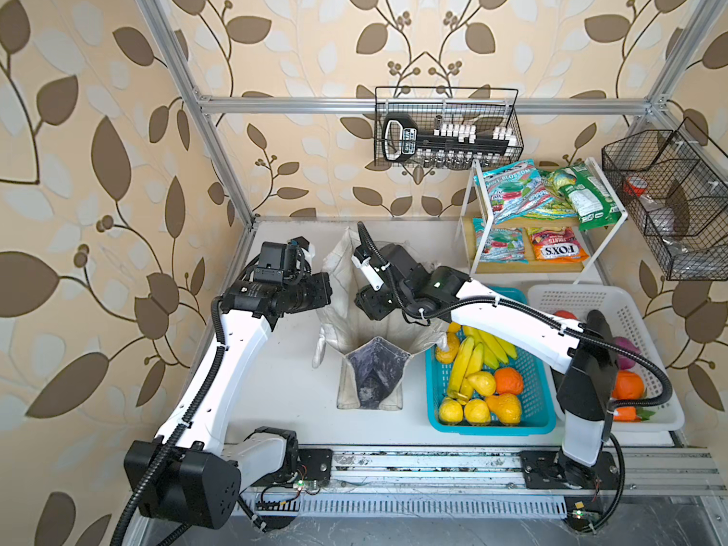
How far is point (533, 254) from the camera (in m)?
0.93
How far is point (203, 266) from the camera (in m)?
1.01
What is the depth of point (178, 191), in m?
0.89
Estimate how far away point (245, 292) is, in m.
0.53
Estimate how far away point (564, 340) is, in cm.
47.4
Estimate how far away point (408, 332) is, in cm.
89.0
